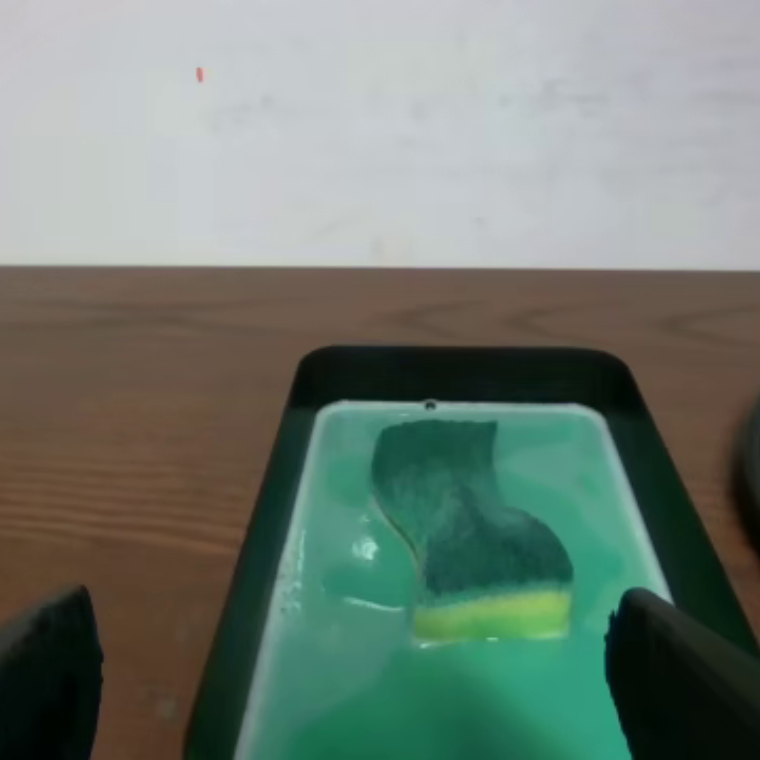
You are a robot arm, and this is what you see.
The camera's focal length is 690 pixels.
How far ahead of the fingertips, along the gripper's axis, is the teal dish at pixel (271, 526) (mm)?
~195 millimetres
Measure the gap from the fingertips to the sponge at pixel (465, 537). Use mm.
~200 millimetres
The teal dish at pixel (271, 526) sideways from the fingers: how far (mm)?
left by 39 millimetres
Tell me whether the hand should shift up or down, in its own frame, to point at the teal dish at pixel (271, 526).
down
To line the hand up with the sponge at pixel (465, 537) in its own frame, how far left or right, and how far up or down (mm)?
right by 47 millimetres and down by 113 millimetres
